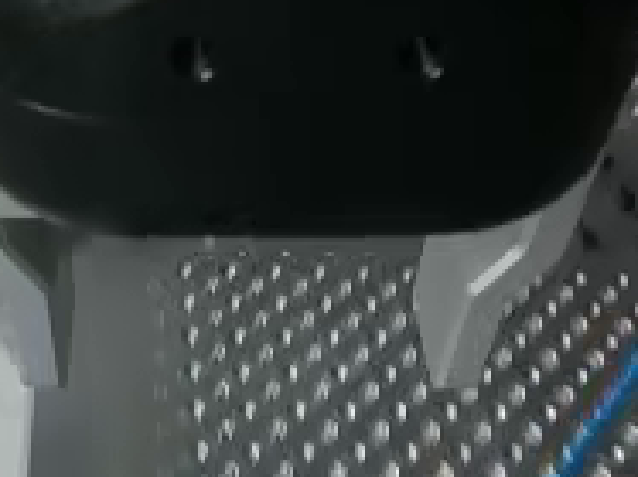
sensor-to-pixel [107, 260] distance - 17.7 inches.
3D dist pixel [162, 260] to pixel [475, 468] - 6.3 inches.
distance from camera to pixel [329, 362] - 16.7 inches.
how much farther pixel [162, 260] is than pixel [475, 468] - 2.4 inches.
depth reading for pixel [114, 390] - 15.5 inches.
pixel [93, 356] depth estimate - 15.9 inches.
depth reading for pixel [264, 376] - 16.2 inches.
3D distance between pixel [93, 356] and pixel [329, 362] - 3.8 inches.
